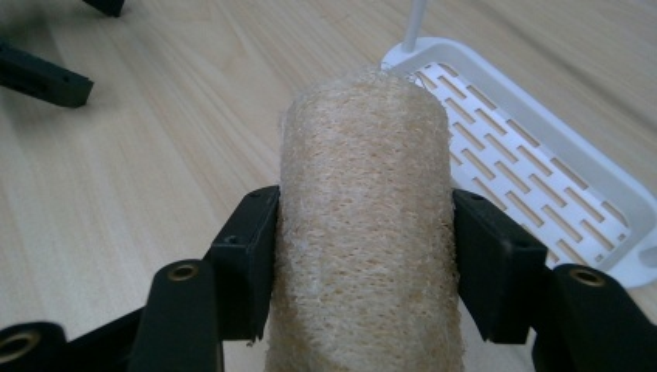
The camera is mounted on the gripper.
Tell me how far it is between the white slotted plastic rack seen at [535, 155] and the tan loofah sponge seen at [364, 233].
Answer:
Approximately 16.2 centimetres.
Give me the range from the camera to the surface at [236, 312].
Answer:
Approximately 6.8 centimetres.
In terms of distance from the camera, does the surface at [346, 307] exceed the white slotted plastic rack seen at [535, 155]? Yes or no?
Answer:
No.
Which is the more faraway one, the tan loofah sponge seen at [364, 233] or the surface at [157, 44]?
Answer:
The surface at [157, 44].
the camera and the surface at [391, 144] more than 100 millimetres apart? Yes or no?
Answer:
No.
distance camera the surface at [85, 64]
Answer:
Approximately 21.8 centimetres.
